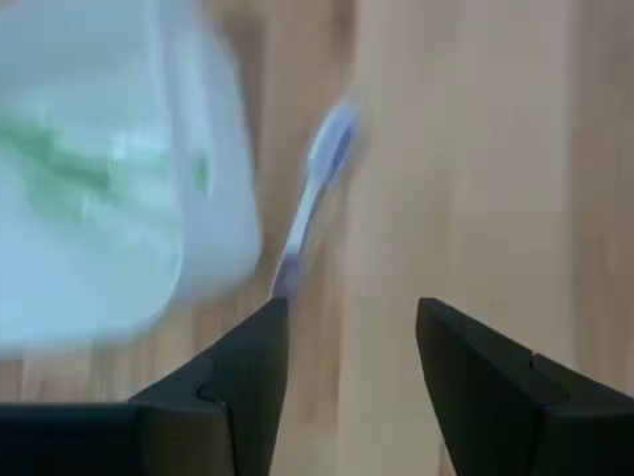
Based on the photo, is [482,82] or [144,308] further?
[144,308]

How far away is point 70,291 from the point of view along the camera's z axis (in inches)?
8.85

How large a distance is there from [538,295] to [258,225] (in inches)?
4.88

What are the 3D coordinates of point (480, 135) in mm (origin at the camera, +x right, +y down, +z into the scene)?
(68, -43, 179)

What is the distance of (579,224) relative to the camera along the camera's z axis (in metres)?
0.168

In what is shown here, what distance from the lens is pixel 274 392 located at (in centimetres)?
8.3

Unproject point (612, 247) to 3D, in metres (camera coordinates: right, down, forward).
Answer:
(0.115, 0.004, 0.165)

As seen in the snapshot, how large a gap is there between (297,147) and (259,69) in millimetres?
43

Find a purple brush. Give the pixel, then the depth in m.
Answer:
[317,185], 0.195 m

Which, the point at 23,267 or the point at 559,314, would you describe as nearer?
the point at 559,314

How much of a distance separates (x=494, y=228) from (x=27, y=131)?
243mm

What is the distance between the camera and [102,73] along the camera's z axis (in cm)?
22.1

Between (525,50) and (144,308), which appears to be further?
(144,308)

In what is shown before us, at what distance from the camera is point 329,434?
188mm

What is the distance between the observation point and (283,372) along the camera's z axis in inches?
3.63

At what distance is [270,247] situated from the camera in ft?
0.653

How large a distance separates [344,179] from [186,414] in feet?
0.521

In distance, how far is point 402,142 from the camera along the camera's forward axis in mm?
186
